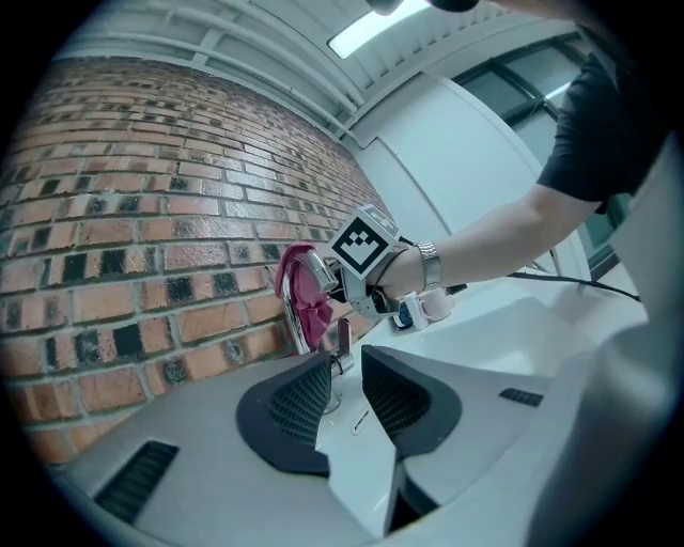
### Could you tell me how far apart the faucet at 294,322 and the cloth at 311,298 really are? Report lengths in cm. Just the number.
5.0

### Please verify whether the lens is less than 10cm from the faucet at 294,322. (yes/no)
No

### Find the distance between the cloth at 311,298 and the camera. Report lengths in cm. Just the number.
25.0

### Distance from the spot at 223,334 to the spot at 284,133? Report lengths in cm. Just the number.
98.3

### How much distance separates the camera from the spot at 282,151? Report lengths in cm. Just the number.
59.0

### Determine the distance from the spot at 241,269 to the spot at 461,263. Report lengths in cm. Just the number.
37.9

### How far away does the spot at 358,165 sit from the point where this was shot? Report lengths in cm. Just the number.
158.1

